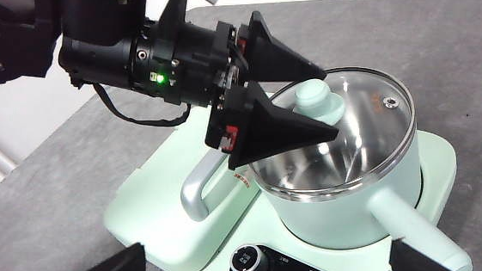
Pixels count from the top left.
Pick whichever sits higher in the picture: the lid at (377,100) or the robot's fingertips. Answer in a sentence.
The lid at (377,100) is higher in the picture.
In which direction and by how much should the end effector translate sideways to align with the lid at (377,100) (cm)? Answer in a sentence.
Seen from the wrist camera, the lid at (377,100) is offset from the fingertips by 9.9 centimeters to the right.
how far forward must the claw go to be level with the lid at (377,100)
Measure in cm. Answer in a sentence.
The lid at (377,100) lies ahead of the gripper tips, along the gripper axis, by 24.2 centimeters.
